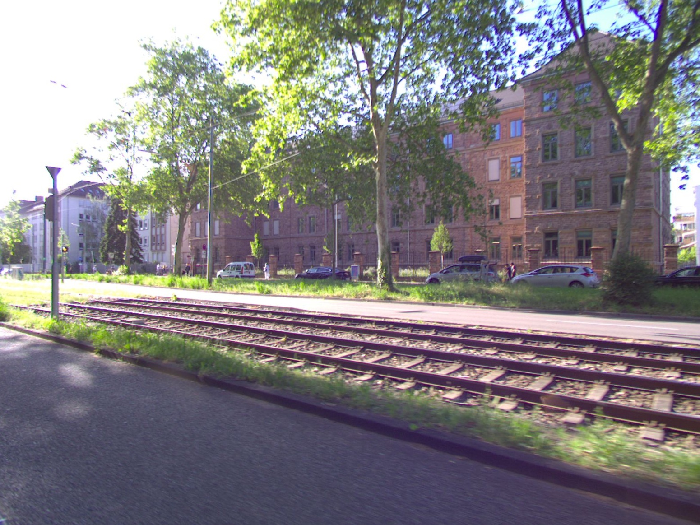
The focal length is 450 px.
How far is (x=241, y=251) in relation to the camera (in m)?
64.5

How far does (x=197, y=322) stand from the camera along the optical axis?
11.5 m

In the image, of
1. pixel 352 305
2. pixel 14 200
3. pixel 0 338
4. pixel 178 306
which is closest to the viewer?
pixel 0 338

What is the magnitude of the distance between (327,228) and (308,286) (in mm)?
31480

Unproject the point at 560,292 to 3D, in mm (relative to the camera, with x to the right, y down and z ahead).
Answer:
(8808, 1208, 19663)

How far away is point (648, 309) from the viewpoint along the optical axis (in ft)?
49.2

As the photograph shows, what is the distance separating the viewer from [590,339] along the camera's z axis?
29.2 ft

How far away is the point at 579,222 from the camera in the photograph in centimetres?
3576

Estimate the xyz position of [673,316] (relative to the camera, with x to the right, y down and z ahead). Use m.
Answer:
(9.70, 1.57, 14.33)

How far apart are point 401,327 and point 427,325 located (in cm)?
74

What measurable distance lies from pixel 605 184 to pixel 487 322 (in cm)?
2795

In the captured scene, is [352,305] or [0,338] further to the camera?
[352,305]

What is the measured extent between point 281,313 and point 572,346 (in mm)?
8027

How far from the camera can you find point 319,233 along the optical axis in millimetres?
58811

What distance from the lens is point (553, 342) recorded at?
30.3 ft

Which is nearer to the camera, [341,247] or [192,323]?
[192,323]

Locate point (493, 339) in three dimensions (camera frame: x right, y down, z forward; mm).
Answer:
(2971, 1573, 9685)

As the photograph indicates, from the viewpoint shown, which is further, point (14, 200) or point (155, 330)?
point (14, 200)

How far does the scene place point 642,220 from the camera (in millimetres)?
33452

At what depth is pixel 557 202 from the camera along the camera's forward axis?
3677 centimetres

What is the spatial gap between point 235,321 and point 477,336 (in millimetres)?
6567

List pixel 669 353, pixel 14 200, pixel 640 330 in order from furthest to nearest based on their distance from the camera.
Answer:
pixel 14 200 → pixel 640 330 → pixel 669 353

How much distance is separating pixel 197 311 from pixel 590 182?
31570 millimetres
